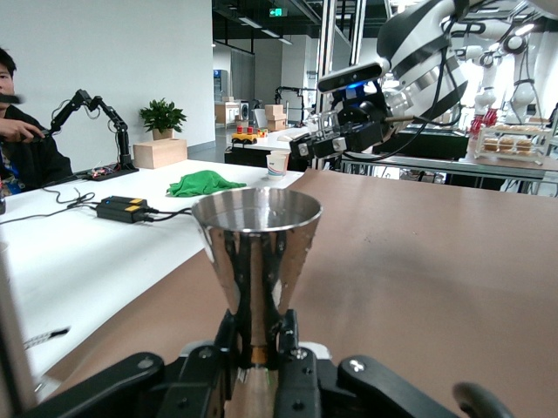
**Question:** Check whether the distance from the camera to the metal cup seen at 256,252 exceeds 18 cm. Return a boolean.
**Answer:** False

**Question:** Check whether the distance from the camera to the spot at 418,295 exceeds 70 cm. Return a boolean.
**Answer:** False

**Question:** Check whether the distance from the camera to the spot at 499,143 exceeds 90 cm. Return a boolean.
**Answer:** True

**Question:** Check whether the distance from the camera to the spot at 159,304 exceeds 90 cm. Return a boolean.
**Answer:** False

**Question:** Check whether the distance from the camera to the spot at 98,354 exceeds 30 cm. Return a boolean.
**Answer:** True

